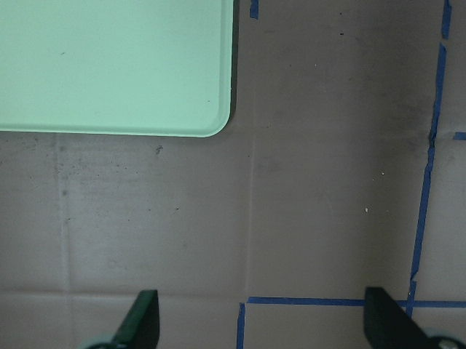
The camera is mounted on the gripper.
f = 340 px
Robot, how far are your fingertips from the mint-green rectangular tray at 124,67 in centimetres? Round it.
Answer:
Approximately 35 cm.
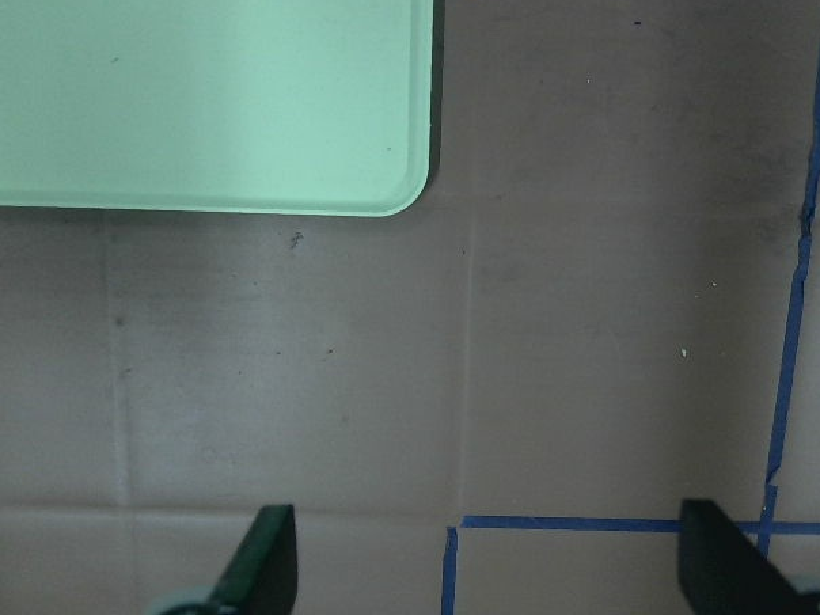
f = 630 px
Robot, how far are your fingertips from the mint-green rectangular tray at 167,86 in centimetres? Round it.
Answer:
Approximately 37 cm.
